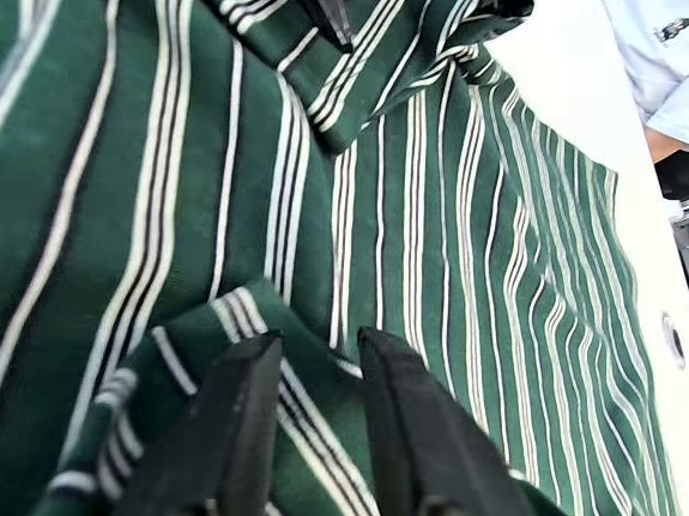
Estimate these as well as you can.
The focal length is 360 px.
range the surface at (185, 19) to the surface at (79, 477) (centimeters): 12.5
range the surface at (106, 22) to the surface at (428, 62) (centimeters): 12.2
range the surface at (515, 304) to the surface at (275, 48) (centimeters): 15.8
camera-nearest of the surface at (79, 477) and the surface at (185, 19): surface at (79, 477)
the surface at (515, 304) distance from viewpoint (centimeters): 18.9
the surface at (56, 235) depth from viewpoint (centimeters): 8.2
greater camera distance (the surface at (428, 62), the surface at (275, 48)): surface at (428, 62)
lens-to-surface at (106, 22) distance (centimeters): 10.4
